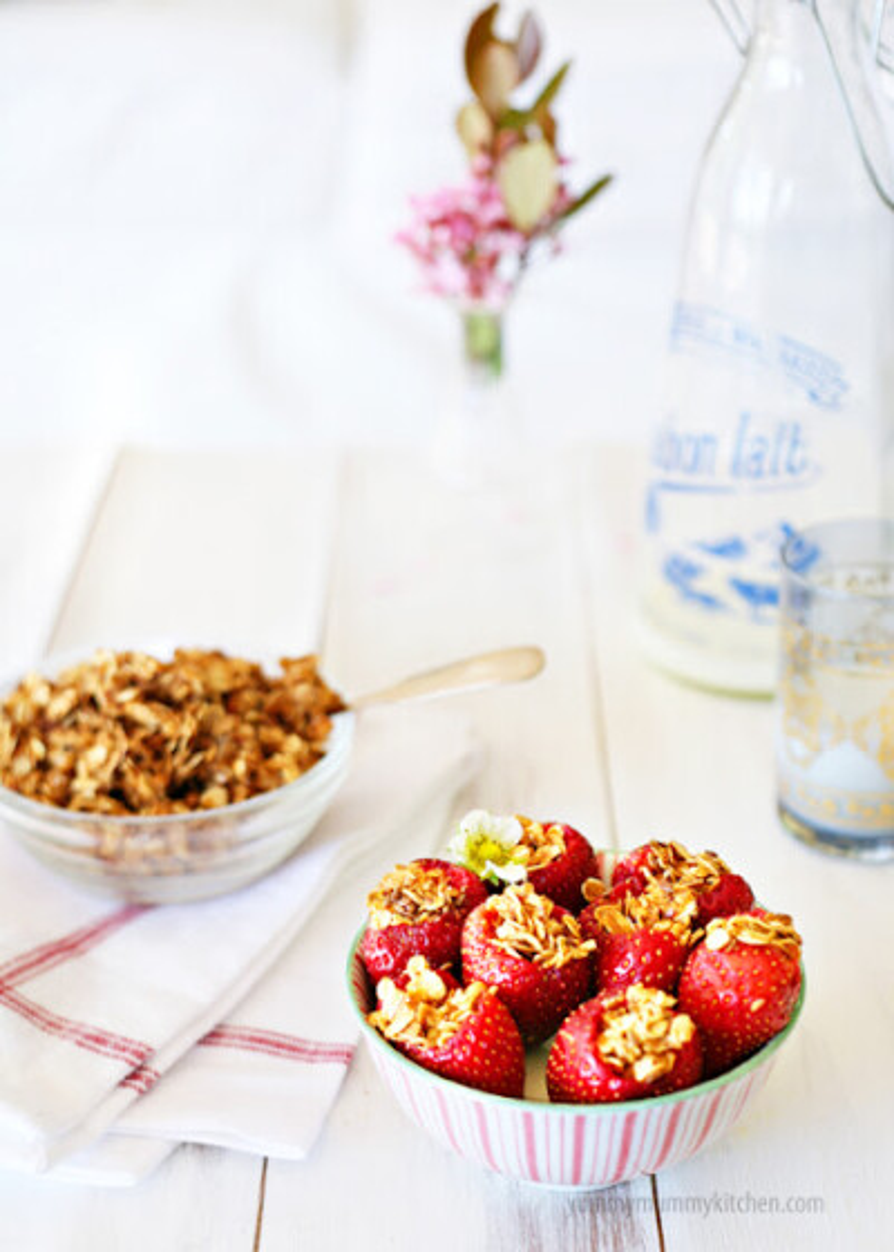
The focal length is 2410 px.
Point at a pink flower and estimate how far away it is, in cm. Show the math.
Location: (468, 242)
Edge pixels: (443, 188), (495, 307)
Span in pixels = √((495 − 443)² + (307 − 188)²) = 130 px
Real span ≈ 5.5 cm
Depth = focal length × real span / span in pixels = 2410 × 5.5 / 130 = 102.0 cm
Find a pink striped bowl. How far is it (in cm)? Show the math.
Location: (564, 1125)
Edge pixels: (394, 1094), (725, 1130)
Span in pixels = √((725 − 394)² + (1130 − 1094)²) = 333 px
Real span ≈ 8.8 cm
Depth = focal length × real span / span in pixels = 2410 × 8.8 / 333 = 63.7 cm
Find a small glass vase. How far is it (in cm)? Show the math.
Location: (477, 410)
Edge pixels: (472, 490), (483, 309)
Span in pixels = √((483 − 472)² + (490 − 309)²) = 181 px
Real span ≈ 8.3 cm
Depth = focal length × real span / span in pixels = 2410 × 8.3 / 181 = 110.5 cm
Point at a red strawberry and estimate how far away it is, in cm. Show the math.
Location: (740, 984)
Edge pixels: (711, 1074), (767, 913)
Span in pixels = √((767 − 711)² + (1074 − 913)²) = 170 px
Real span ≈ 4.6 cm
Depth = focal length × real span / span in pixels = 2410 × 4.6 / 170 = 65.2 cm
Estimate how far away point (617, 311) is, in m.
1.40
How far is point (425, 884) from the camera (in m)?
0.68
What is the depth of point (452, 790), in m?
0.85
